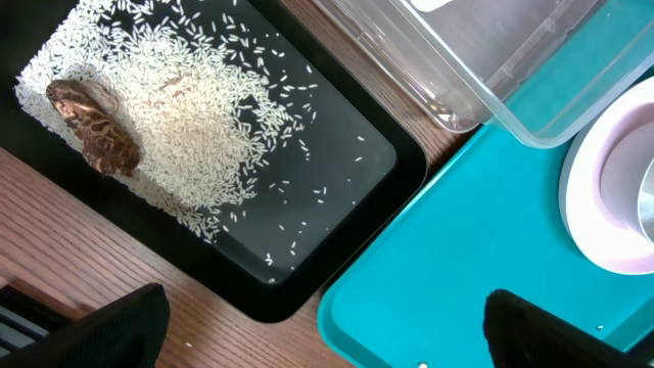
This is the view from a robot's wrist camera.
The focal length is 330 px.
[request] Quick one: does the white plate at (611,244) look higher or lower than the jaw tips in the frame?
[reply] Higher
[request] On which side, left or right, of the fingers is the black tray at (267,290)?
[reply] Left
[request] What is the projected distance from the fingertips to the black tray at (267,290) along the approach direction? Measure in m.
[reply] Approx. 0.152 m
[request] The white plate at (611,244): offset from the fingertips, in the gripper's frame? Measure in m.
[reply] 0.276 m right, then 0.121 m down, then 0.191 m forward
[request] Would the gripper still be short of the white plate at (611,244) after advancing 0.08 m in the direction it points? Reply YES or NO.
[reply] YES
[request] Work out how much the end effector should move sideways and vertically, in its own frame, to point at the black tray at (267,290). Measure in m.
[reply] 0.053 m left, then 0.142 m down
